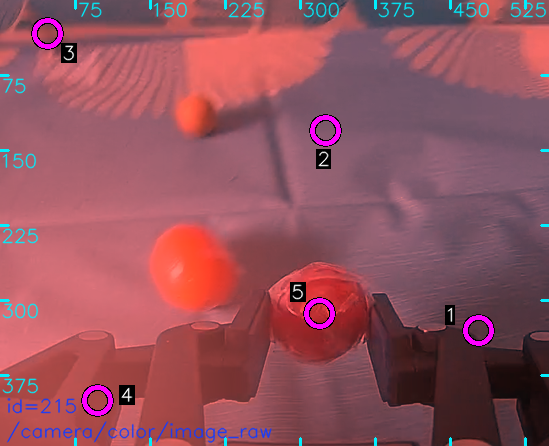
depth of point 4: 79 millimetres
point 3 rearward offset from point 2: 90 millimetres
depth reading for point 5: 128 millimetres
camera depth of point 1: 202 millimetres
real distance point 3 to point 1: 425 millimetres
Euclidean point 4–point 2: 268 millimetres
